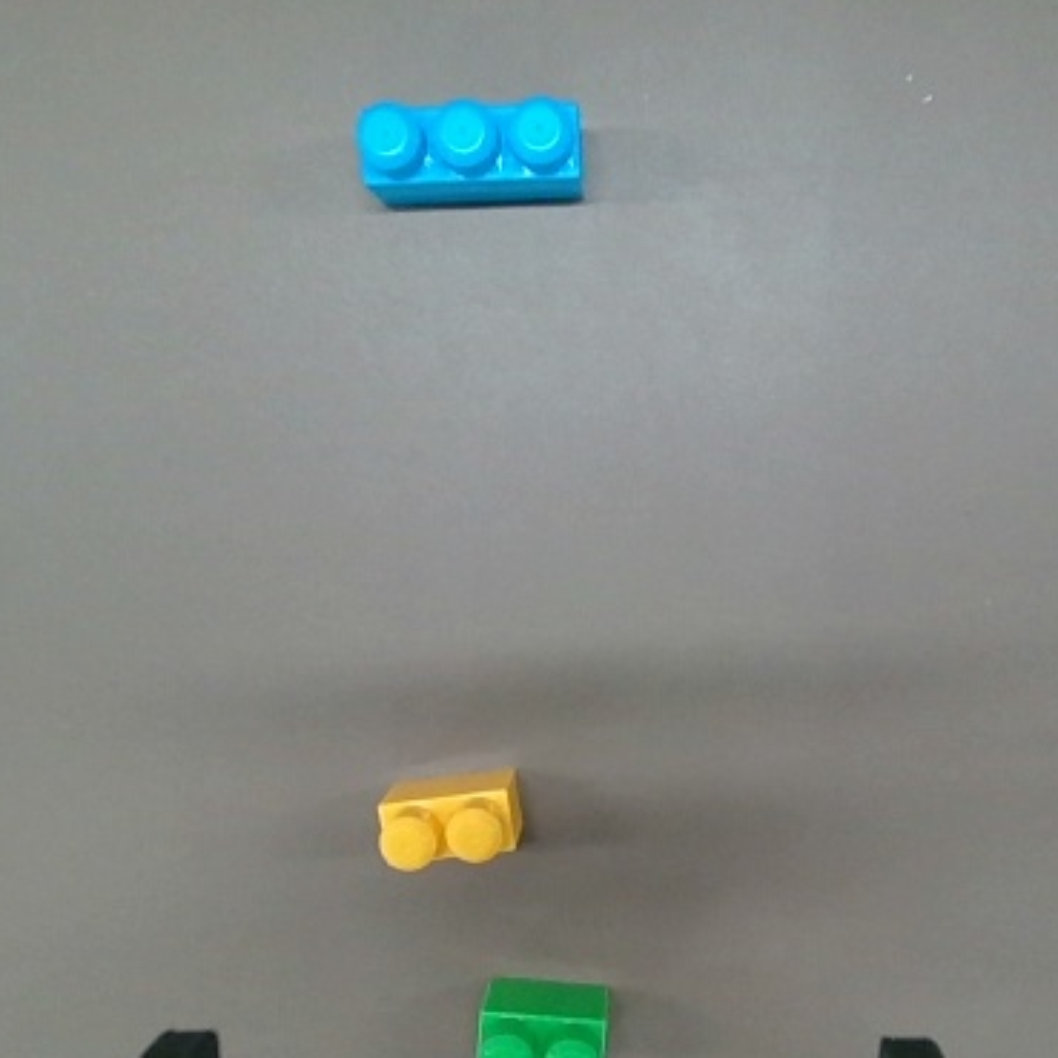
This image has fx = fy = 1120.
Whats the length of the yellow block
Tell me briefly. Approximately 6.4 cm.
i need the depth for the yellow block
Answer in a sentence. The yellow block sits about 52.4 cm away.
